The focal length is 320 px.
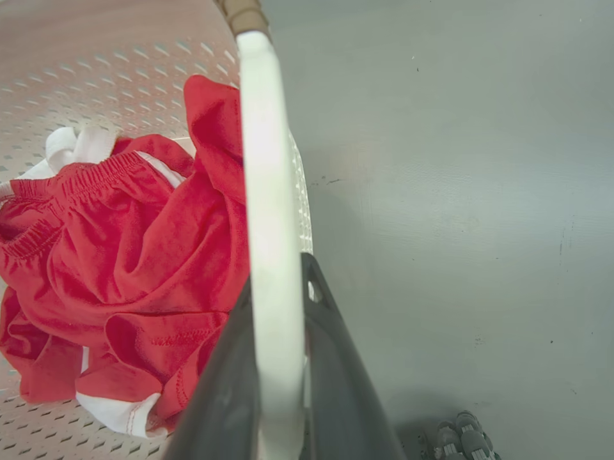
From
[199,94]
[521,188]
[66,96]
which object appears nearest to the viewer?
[199,94]

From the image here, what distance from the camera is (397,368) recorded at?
0.340 m

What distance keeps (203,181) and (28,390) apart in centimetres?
17.6

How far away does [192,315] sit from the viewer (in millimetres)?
156

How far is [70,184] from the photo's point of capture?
0.171 metres

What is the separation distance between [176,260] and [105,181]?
6.1 centimetres

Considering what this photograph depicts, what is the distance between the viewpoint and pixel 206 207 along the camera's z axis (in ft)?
0.542

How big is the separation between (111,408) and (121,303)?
57mm

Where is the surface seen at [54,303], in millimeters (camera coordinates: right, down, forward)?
(-150, 43, 177)

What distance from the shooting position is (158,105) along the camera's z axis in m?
0.196

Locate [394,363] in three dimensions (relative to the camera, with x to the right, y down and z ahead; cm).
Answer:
(9.7, 14.7, 34.1)

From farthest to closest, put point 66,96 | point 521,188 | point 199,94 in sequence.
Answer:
point 521,188 > point 66,96 > point 199,94

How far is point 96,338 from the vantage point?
0.173m

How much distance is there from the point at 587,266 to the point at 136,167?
16.44 inches

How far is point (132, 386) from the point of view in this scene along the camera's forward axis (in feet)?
0.512

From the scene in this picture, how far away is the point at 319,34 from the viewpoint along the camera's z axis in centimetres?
34.2

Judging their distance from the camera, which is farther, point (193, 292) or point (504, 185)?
point (504, 185)

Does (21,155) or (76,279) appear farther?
(21,155)

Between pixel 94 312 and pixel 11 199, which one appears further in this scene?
pixel 11 199

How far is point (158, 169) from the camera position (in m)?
0.175

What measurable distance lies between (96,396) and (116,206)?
0.343ft

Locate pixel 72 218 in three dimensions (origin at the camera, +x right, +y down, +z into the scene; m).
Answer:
(-0.128, -0.006, 0.168)

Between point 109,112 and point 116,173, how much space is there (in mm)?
54
